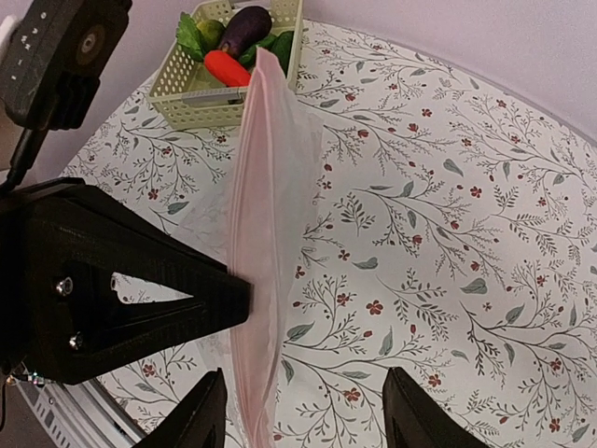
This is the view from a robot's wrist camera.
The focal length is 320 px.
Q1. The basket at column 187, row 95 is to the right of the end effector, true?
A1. No.

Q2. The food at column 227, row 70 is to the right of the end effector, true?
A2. No.

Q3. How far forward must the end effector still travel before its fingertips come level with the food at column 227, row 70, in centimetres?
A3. About 42.3 cm along the axis.

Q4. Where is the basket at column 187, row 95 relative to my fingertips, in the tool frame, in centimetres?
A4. Shift 14.6 cm left, 7.7 cm up and 35.0 cm forward.

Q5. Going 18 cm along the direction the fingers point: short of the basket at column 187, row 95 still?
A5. Yes.

